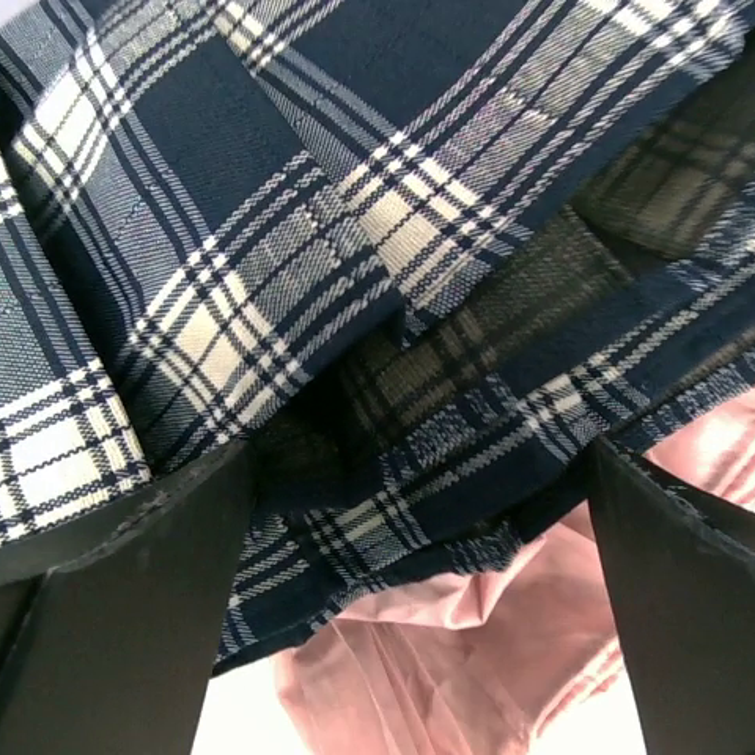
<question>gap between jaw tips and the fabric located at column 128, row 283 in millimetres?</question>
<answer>79 mm</answer>
